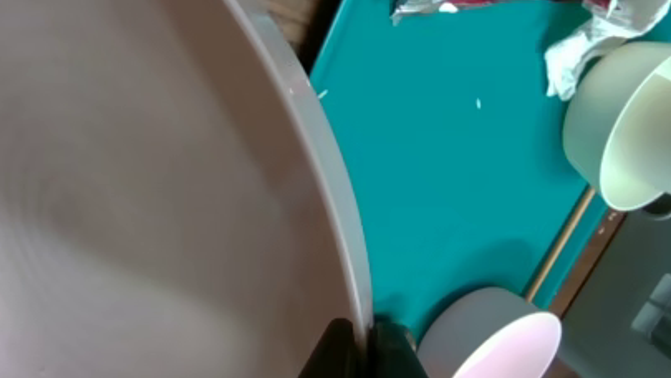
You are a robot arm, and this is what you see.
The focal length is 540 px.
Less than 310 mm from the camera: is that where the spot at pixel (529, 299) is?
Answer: nope
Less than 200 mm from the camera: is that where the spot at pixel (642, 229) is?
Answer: nope
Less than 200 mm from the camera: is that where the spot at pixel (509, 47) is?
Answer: nope
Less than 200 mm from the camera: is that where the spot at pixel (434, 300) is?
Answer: nope
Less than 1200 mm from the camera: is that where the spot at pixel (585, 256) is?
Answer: yep
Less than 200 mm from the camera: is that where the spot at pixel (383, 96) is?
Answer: nope
